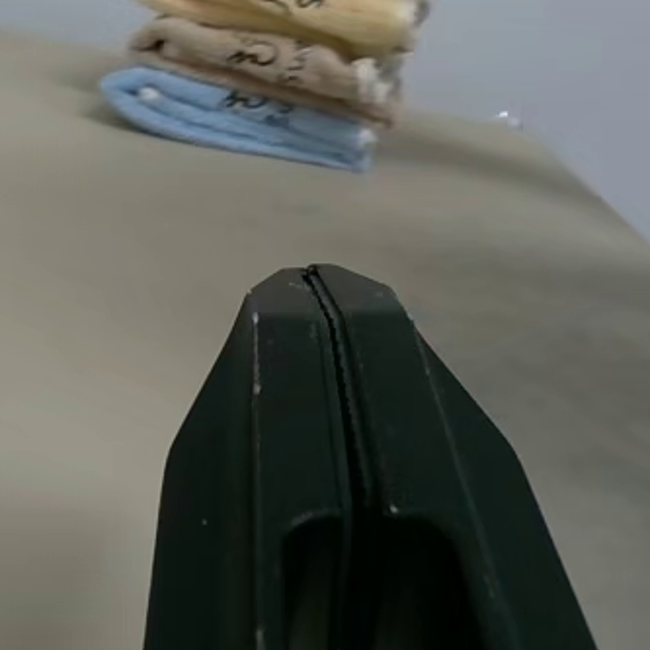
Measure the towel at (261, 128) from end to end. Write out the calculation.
Physical size ≈ 15.4 cm
Endpoints: (102, 88), (369, 155)
Size in the image = √((369 − 102)² + (155 − 88)²) = 275 px
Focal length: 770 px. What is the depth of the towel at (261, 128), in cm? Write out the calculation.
Depth = focal length × physical size ÷ size in the image = 770 × 15.4 ÷ 275 = 43.1 cm
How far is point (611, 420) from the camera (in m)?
0.238
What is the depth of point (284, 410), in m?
0.064
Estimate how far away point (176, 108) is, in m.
0.427
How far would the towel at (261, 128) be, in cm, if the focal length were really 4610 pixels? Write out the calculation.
Depth = focal length × physical size ÷ size in the image = 4610 × 15.4 ÷ 275 = 258.2 cm
